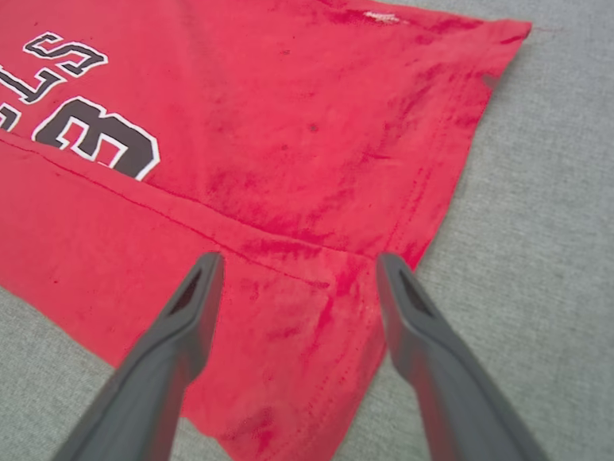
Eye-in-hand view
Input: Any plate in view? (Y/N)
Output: N
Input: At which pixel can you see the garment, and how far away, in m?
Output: x=264, y=102, 0.208 meters
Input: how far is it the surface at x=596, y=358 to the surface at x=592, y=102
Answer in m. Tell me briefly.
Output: The real-world distance between the surface at x=596, y=358 and the surface at x=592, y=102 is approximately 0.128 meters.
